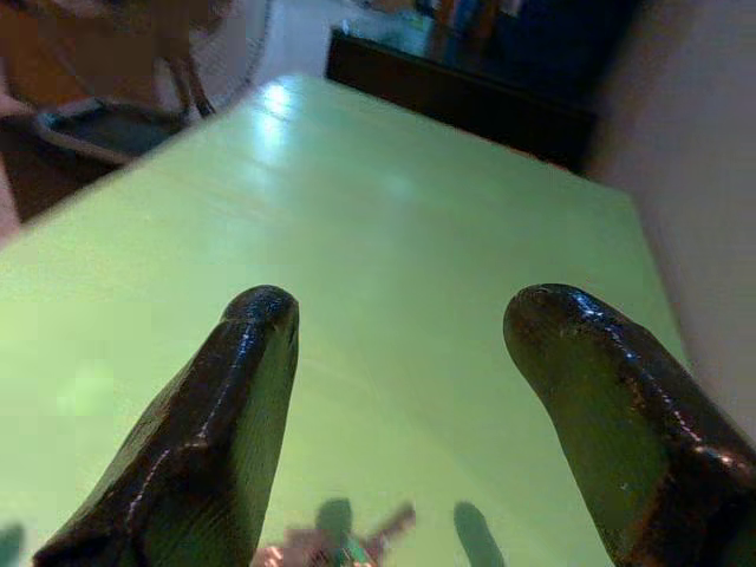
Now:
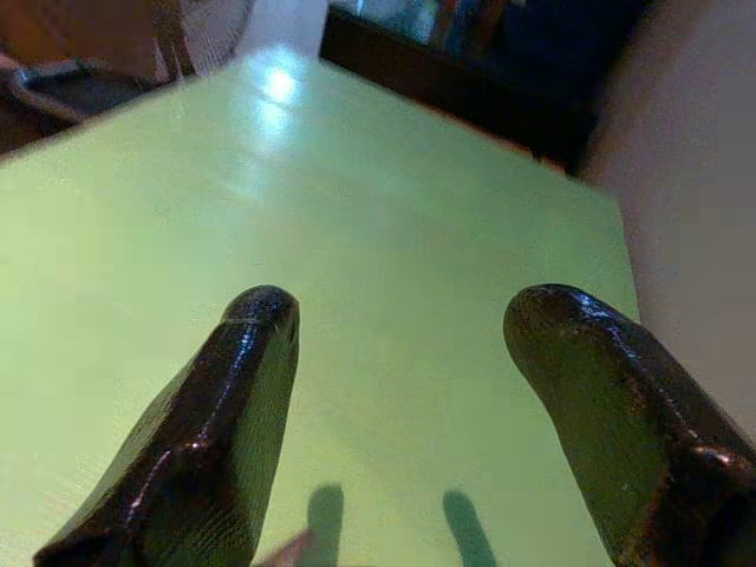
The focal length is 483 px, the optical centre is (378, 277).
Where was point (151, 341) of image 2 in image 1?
hidden
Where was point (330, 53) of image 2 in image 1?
[334, 73]
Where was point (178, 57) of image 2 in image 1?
[191, 87]
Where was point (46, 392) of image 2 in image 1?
hidden
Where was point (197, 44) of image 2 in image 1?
[209, 74]
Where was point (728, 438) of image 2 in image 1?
on the gripper
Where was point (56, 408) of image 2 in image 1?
hidden
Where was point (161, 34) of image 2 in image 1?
[172, 67]
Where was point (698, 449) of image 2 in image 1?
on the gripper
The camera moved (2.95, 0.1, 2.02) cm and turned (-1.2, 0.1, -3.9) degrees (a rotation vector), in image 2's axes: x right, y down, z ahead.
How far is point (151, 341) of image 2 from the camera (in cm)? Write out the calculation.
Match in image 1: hidden, so can't triangulate
Depth ~ 23.6 cm
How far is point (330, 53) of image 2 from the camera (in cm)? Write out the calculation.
Match in image 1: (334, 73)
Lens distortion: small
Corrected for the turn = (334, 73) rotated by (1.2, -0.1, 3.9) degrees = (347, 58)
Shift in x = 347 - 330 = 17 px
Pixels from centre = 347 - 378 = -31 px
Depth = (focal length * move right - pixels from centre * move ahead) / shift = (483 * 2.95 - (-31) * 2.02) / 17 = (1424.85 - (-62.62)) / 17 = 1487.47 / 17 = 87.5 cm
